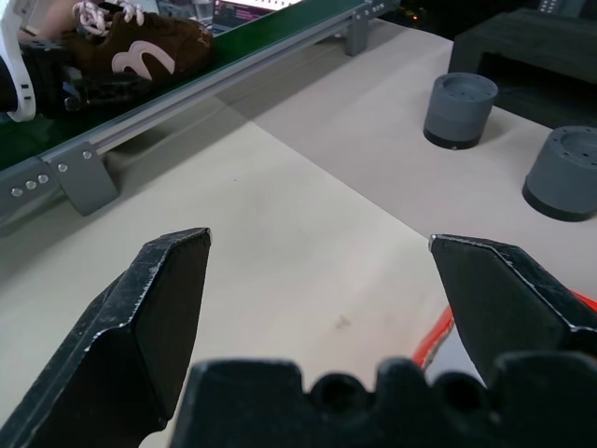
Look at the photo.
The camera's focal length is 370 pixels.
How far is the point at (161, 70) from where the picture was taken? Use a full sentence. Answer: The camera's distance to the point at (161, 70) comes out to 37.2 centimeters.
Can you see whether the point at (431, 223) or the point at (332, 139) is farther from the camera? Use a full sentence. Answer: Out of the point at (431, 223) and the point at (332, 139), the one further from the camera is the point at (332, 139).
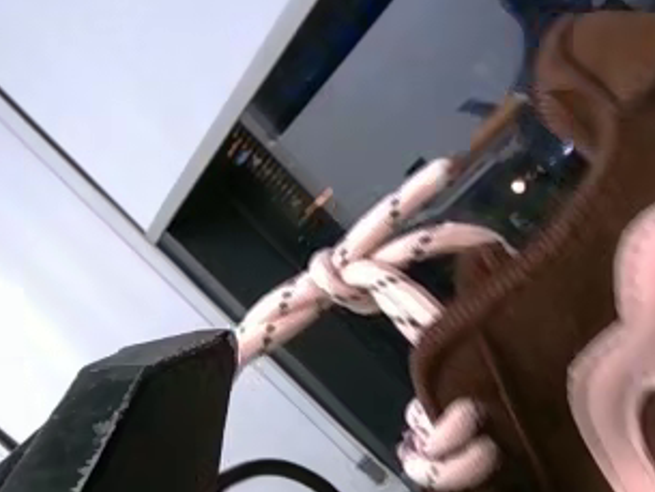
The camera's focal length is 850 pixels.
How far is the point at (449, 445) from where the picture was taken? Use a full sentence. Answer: The camera's distance to the point at (449, 445) comes out to 13.6 centimeters.
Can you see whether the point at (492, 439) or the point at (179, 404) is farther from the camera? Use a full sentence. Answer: Out of the point at (492, 439) and the point at (179, 404), the one further from the camera is the point at (492, 439).
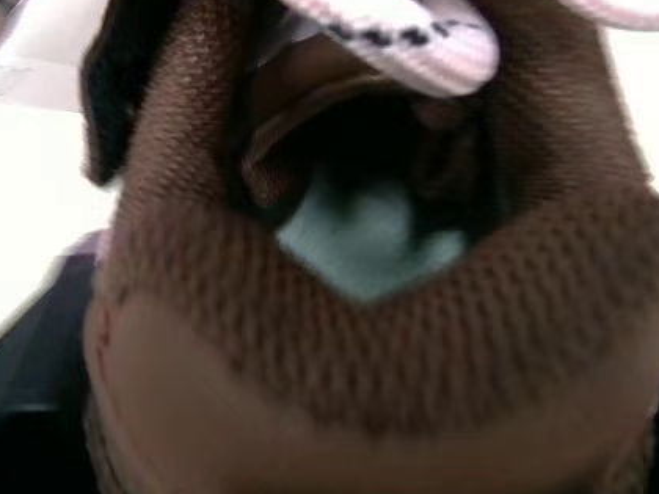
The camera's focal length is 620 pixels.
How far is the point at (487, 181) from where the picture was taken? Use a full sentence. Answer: The camera's distance to the point at (487, 181) comes out to 7.1 centimeters.
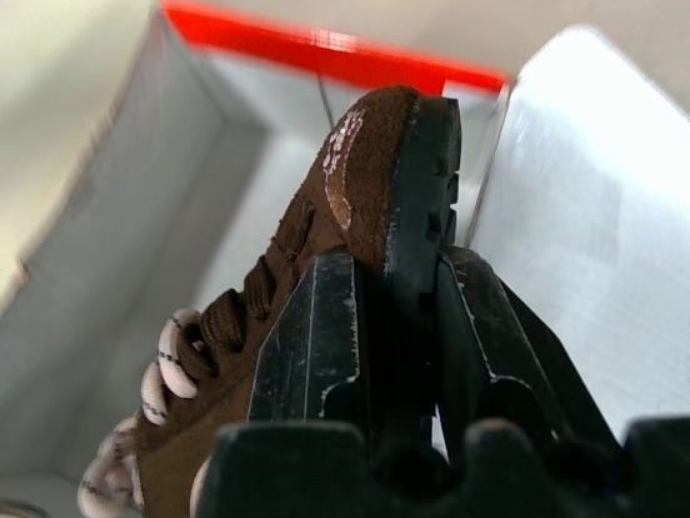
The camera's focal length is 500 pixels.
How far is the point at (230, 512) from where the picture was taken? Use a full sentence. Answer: The camera's distance to the point at (230, 512) comes out to 4.7 centimeters.
